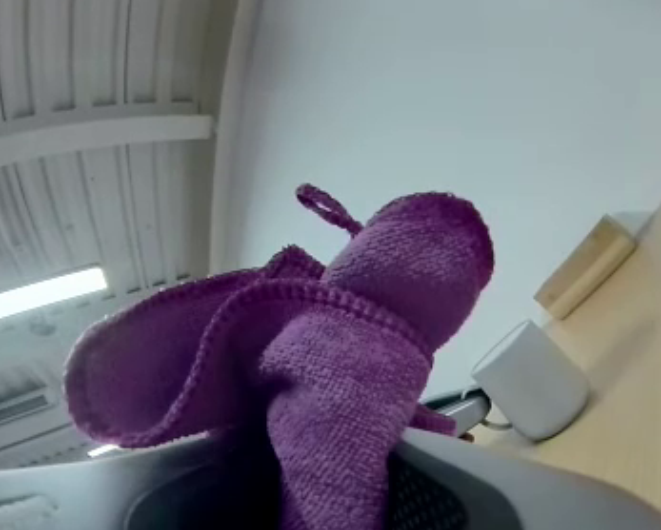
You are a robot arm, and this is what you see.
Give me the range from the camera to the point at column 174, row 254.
It's roughly 2341mm from the lens.
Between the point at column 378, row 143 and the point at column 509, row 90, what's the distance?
approx 433mm
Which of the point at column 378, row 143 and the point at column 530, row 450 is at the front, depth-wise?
the point at column 530, row 450
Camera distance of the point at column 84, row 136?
The camera is 1155mm from the point at column 84, row 136.
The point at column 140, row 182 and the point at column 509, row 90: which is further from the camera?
I think the point at column 140, row 182.
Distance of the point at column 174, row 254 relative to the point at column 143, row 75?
Around 1447mm, point to point.
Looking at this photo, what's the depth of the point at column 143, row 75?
Estimated at 1330mm.
